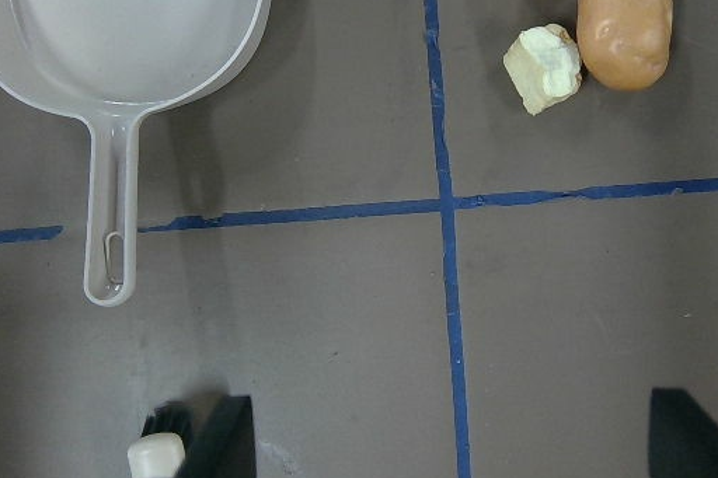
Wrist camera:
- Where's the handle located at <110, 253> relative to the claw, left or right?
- Left.
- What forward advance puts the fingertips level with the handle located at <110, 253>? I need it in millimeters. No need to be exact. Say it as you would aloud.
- Two hundred seventy-seven millimetres.
